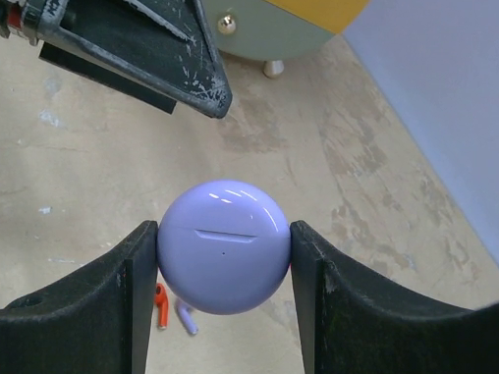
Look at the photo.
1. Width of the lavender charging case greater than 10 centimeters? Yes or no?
No.
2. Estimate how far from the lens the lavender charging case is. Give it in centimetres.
13.2
